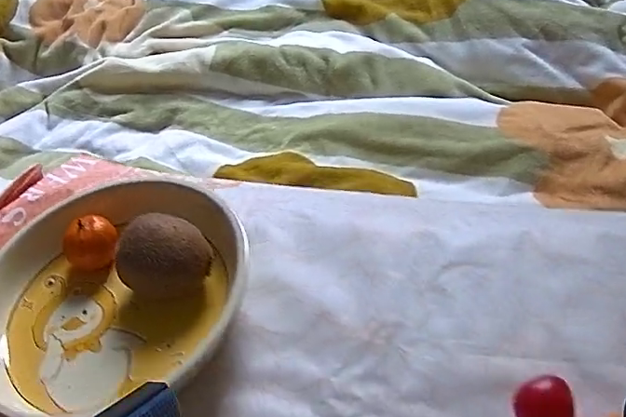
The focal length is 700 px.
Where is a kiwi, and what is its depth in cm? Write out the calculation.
Location: (165, 254)
Edge pixels: (152, 301), (176, 217)
Size in pixels = √((176 − 152)² + (301 − 217)²) = 87 px
Physical size ≈ 5.4 cm
Depth = focal length × physical size / size in pixels = 700 × 5.4 / 87 = 43.4 cm
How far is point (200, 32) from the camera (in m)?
1.037
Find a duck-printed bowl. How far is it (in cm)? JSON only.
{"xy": [0, 305], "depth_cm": 41.8}
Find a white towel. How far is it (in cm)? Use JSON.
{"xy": [387, 324], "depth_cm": 39.7}
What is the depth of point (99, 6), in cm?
111.8
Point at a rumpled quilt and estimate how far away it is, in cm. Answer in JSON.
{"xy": [349, 45], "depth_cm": 94.1}
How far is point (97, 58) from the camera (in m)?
1.052
